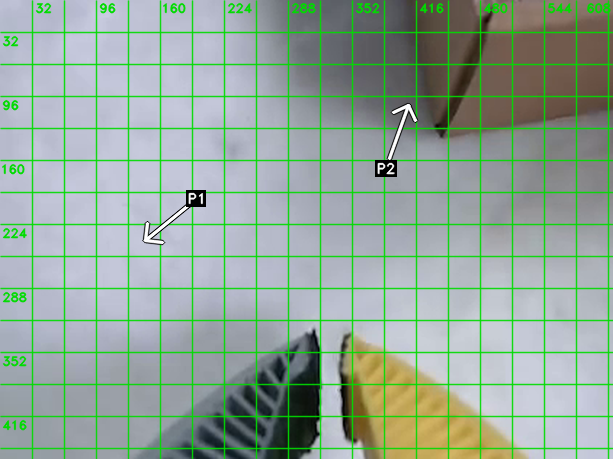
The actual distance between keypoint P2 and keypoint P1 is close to 69 mm.
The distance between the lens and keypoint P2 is 156 mm.
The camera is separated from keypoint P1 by 152 mm.
